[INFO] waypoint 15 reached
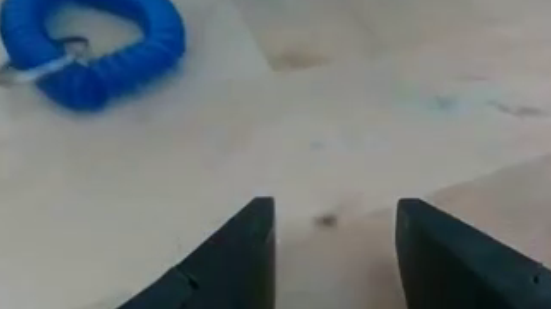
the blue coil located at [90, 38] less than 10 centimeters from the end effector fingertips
yes
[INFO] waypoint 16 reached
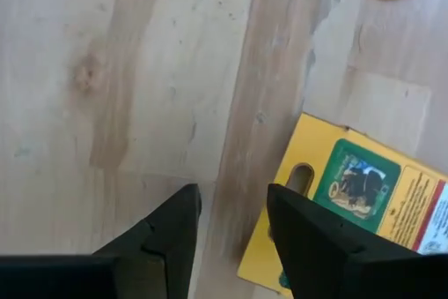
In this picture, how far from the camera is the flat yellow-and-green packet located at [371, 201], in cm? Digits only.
10.6
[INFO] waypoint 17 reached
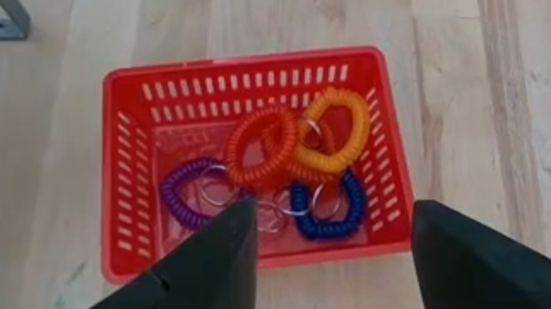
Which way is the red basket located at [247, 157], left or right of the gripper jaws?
left
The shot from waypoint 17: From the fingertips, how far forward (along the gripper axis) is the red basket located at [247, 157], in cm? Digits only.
20.9
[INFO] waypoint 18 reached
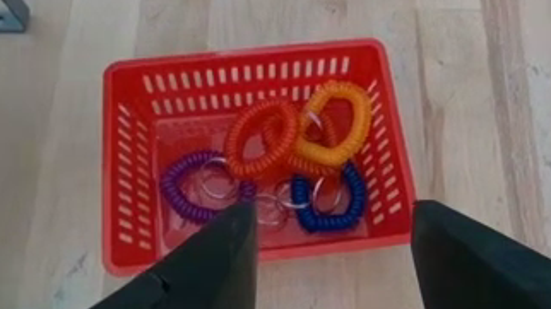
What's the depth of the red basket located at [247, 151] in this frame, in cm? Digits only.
32.9
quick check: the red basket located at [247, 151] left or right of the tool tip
left
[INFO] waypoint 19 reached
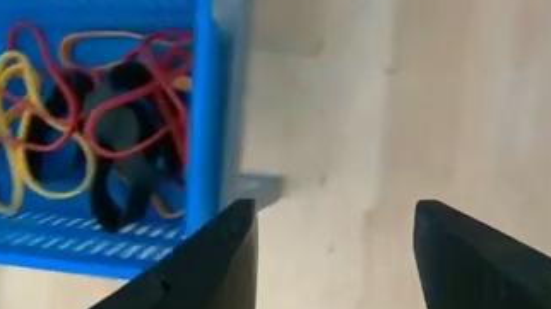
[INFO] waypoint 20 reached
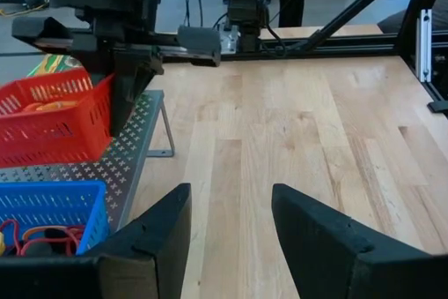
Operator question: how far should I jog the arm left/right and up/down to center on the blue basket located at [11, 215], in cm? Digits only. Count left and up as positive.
[+19.0, -9.6]
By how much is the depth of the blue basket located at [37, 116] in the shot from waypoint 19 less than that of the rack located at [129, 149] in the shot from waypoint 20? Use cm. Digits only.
9.2
